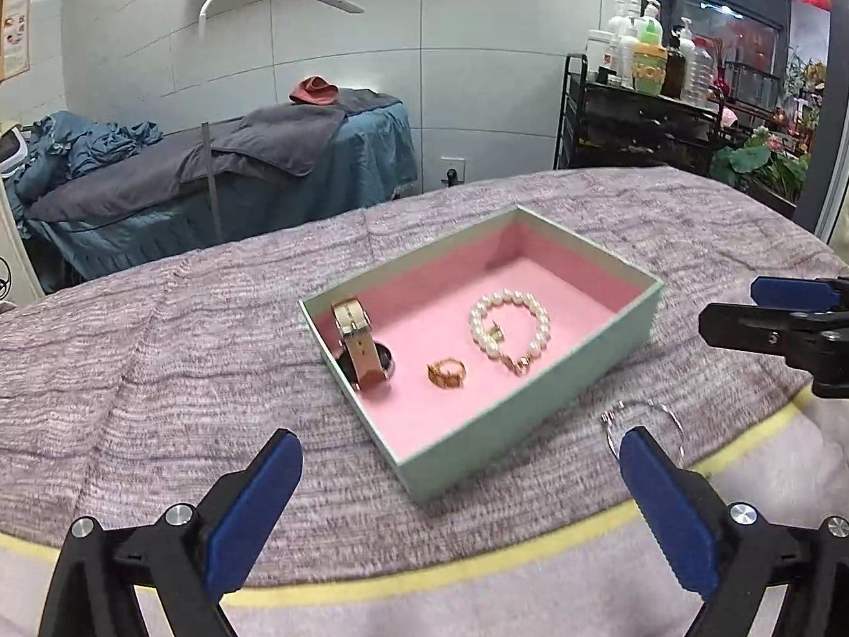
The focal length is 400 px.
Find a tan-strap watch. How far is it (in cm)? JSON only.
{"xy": [353, 323], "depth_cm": 22.4}
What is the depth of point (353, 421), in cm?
23.5
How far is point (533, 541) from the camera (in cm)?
17.0
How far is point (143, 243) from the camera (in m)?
0.837
